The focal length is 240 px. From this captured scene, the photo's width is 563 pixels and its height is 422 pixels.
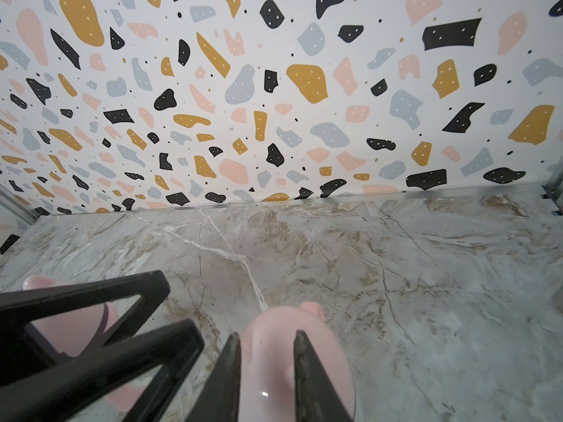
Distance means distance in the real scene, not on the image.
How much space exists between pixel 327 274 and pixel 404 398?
0.143 metres

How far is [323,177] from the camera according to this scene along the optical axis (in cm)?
43.7

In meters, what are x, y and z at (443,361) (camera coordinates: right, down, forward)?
(0.163, 0.142, 0.250)

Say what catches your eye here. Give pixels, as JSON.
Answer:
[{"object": "cap", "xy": [322, 350]}]

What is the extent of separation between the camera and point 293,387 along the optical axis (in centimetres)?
11.5

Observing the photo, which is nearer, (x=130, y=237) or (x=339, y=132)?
(x=339, y=132)

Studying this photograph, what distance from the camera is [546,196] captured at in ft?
1.198

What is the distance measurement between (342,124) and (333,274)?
20.8cm

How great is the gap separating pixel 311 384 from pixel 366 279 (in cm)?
27.6

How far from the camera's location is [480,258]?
306 millimetres

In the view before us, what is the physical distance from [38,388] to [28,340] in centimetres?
6.1

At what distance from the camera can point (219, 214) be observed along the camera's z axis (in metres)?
0.476

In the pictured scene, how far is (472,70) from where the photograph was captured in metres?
0.294

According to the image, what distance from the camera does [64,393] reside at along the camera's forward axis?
62 mm

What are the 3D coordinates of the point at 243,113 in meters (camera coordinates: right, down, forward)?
(-0.062, -0.147, 0.376)

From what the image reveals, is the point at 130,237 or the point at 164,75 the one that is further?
the point at 130,237

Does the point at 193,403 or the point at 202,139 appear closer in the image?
the point at 193,403

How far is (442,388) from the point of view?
0.236 m
